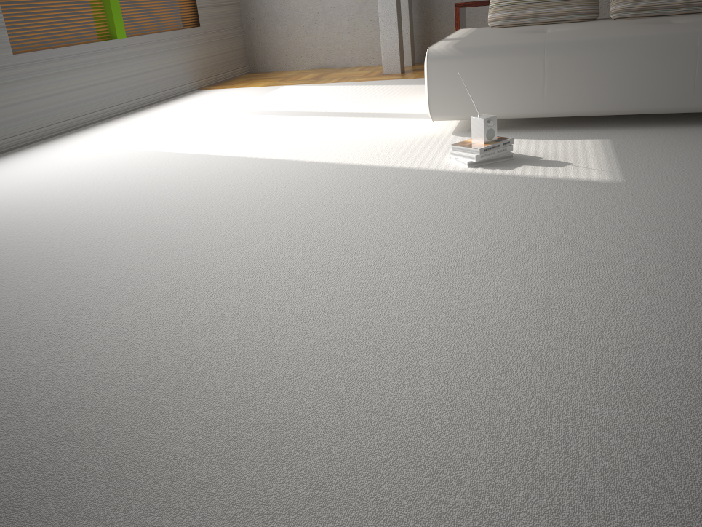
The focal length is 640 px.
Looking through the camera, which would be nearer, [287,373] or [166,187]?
[287,373]

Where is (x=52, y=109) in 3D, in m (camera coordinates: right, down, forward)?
(-2.39, -1.23, 5.07)

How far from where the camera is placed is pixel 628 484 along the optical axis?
3.86ft

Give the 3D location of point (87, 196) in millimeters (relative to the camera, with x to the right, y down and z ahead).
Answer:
(-1369, -351, 3329)

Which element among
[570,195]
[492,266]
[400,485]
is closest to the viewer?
[400,485]

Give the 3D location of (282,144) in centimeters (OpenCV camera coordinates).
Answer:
(-44, -76, 406)

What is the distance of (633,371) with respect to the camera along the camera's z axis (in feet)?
4.87

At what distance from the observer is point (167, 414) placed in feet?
4.93

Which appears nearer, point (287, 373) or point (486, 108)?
point (287, 373)

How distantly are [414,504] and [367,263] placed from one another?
1.10 meters

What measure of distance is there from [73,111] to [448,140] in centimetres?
332

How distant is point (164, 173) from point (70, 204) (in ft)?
1.93

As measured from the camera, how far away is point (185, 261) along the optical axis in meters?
2.36

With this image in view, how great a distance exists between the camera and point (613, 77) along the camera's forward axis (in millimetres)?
3476

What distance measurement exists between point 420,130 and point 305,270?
2.16 m

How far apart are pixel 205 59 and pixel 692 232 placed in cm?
621

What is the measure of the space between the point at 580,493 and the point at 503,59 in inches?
115

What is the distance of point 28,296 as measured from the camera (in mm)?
2198

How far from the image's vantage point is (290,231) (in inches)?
101

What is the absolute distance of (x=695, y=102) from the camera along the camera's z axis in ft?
11.2

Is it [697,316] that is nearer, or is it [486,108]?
[697,316]

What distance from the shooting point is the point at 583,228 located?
90.7 inches

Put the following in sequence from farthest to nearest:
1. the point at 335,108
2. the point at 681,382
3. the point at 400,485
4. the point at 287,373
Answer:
the point at 335,108 → the point at 287,373 → the point at 681,382 → the point at 400,485
